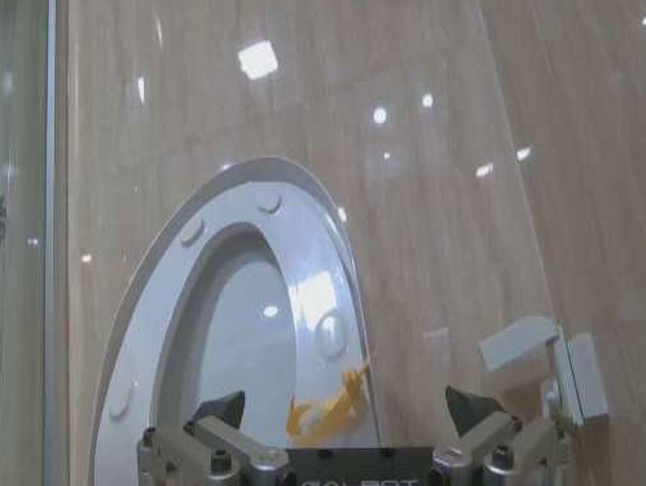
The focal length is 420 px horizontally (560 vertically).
(1) Tell me how far into the scene the point at (337, 12) sits, measured from the camera. I need it in cm.
Solution: 96.0
(2) Which one is closer to the lens, the point at (524, 46) or the point at (165, 109), in this image?
Solution: point at (524, 46)
(3) For this image, determine the depth of the point at (95, 171). I need it in cm.
Solution: 105.2
(4) Say the depth of the point at (22, 136). I need it in cm.
Solution: 109.8
